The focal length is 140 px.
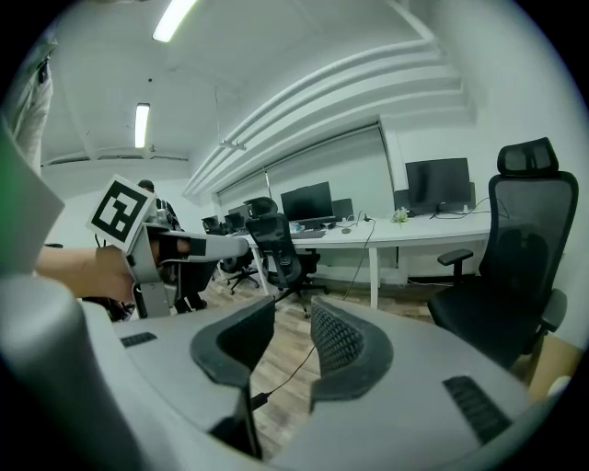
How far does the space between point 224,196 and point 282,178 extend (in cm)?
184.4

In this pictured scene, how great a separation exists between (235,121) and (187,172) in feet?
8.044

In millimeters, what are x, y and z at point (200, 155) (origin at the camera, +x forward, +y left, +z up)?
(2830, 2373, 1895)

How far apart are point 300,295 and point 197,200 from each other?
12.460 feet

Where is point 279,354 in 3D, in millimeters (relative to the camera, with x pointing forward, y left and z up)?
(849, 119, -939)

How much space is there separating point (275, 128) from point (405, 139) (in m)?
1.477

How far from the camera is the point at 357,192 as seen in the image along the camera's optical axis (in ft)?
4.987

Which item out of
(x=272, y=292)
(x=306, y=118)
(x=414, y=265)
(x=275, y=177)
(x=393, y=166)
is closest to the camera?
(x=393, y=166)

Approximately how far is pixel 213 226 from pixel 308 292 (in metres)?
1.496

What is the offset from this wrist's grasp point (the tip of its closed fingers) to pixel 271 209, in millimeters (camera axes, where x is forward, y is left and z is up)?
(980, 183, 230)

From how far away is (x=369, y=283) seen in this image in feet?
4.748

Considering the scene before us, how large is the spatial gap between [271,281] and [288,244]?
43.2 centimetres

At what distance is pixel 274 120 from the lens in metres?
1.262

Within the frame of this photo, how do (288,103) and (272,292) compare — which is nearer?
(288,103)

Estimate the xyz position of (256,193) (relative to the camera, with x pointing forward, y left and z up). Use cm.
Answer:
(244.4, 70.7, 69.4)

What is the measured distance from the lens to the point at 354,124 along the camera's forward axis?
1.208 meters

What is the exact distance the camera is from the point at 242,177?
247.4 cm

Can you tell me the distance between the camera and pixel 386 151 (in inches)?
47.38

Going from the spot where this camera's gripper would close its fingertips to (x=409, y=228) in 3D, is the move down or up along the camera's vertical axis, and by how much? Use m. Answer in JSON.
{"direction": "up", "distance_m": 0.072}

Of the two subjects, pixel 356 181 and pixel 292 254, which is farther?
pixel 356 181

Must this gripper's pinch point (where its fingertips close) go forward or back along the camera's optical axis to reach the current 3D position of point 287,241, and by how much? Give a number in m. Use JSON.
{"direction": "forward", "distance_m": 1.010}

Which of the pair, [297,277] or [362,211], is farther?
[362,211]

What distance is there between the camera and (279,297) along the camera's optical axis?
5.059 feet

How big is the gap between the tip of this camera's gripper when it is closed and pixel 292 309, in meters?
1.462

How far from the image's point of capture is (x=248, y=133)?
1462 millimetres

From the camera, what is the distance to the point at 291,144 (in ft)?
5.254

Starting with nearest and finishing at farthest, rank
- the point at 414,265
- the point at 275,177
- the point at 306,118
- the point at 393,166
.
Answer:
the point at 393,166
the point at 414,265
the point at 306,118
the point at 275,177
